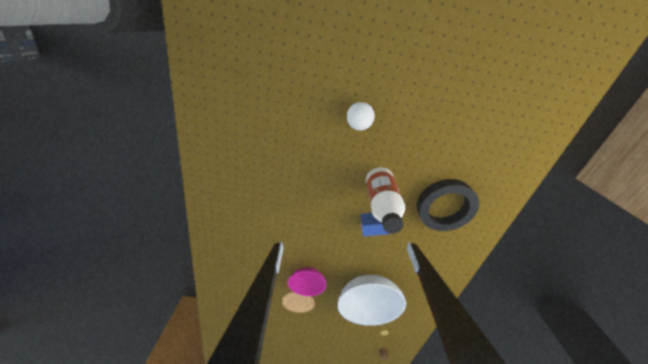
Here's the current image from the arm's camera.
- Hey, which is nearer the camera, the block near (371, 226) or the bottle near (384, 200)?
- The bottle is in front.
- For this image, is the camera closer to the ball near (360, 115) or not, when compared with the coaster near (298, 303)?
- yes
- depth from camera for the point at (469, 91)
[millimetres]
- 412 millimetres, roughly.
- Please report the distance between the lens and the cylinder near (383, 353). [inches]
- I'd say 31.5 inches.
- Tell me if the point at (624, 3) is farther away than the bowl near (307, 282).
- no
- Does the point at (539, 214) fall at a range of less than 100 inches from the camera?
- yes
